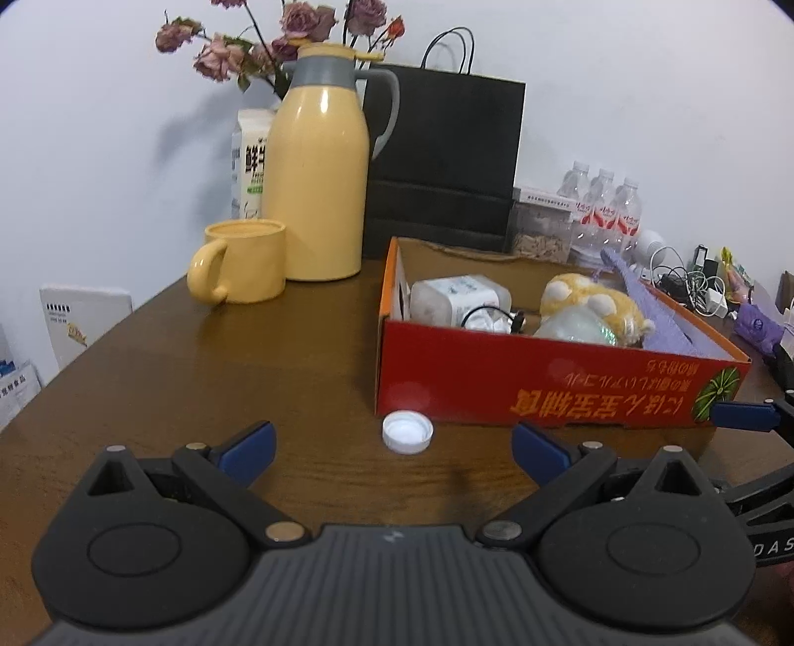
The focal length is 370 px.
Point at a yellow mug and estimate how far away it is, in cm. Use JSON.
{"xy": [238, 265], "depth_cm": 35.8}
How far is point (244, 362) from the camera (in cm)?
27.9
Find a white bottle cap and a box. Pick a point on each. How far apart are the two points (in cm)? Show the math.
White bottle cap: pixel (406, 429), depth ≈ 21.4 cm
Box: pixel (445, 373), depth ≈ 21.5 cm
Difference across the image ≈ 4.0 cm
Depth difference = 21.5 - 21.4 = 0.1 cm
Distance = sqrt(difference across the image^2 + depth difference^2) = sqrt(4.0^2 + 0.1^2) = 4.0 cm
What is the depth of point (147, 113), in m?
0.563
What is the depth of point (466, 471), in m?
0.200
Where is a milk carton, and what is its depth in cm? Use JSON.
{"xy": [249, 137], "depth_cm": 44.9}
